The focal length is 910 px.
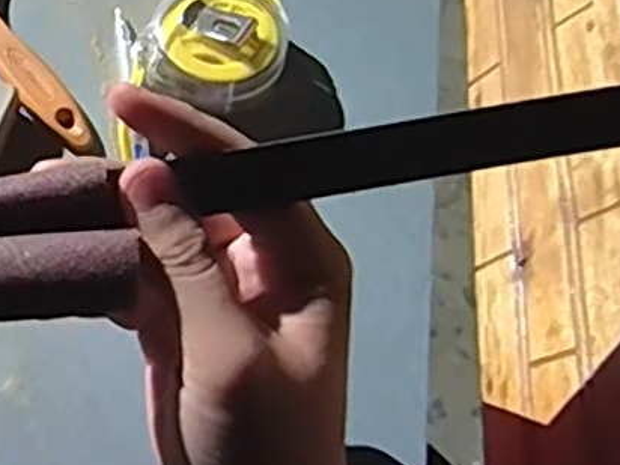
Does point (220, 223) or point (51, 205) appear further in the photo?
point (220, 223)

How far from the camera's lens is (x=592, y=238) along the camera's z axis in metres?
0.717

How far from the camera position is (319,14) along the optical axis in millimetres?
471

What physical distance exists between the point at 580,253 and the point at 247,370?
51.2cm

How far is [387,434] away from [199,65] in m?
0.180

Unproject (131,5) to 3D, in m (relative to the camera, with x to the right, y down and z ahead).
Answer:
(-0.092, -0.117, 0.458)

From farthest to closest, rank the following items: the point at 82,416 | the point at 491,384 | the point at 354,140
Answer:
the point at 491,384 > the point at 82,416 > the point at 354,140

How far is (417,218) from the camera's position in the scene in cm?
42.3

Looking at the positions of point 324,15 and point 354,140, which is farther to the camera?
point 324,15

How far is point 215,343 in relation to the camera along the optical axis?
0.258m

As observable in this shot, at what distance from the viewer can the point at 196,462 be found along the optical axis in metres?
0.266

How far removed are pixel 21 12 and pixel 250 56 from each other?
12.5 cm

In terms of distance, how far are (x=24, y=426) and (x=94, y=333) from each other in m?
0.046

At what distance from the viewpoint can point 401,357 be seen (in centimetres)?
39.1

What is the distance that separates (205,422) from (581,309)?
49.4 cm

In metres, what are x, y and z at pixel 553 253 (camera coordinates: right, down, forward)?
(0.184, 0.015, 0.743)

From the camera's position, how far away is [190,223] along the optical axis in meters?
0.265

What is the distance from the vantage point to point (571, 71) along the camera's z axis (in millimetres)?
793

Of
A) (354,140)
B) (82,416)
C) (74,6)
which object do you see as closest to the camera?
(354,140)

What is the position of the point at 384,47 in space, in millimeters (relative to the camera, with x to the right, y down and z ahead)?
(37, -94, 468)

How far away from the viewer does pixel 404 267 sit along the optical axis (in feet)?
1.356

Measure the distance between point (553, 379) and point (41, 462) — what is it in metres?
0.450

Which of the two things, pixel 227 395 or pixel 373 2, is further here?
pixel 373 2
